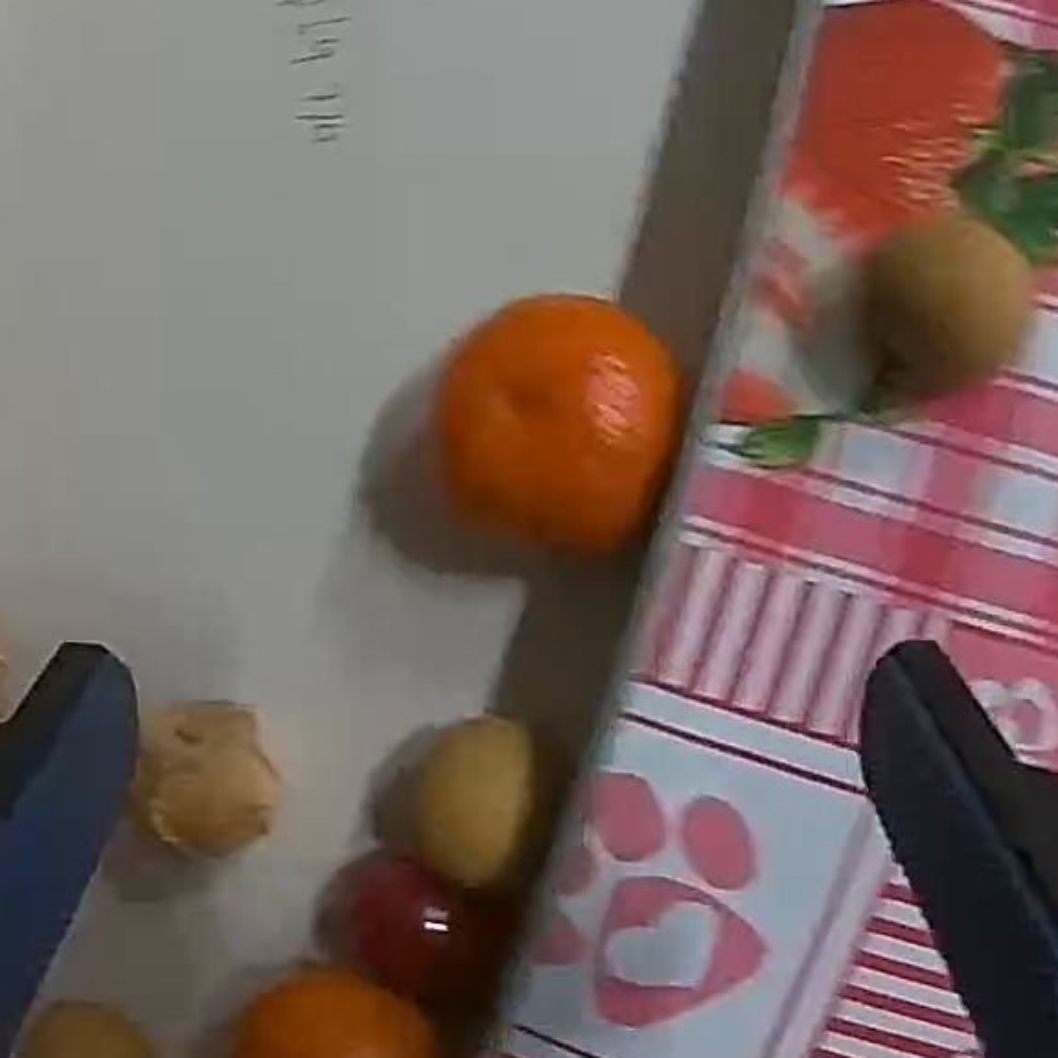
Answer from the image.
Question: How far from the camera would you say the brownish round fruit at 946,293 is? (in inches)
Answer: ~6.4 inches

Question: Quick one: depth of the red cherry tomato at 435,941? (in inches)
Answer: ~6.5 inches

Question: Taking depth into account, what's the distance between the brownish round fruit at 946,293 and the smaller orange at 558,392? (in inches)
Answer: ~2.4 inches

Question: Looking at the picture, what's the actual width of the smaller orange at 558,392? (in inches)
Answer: ~1.4 inches

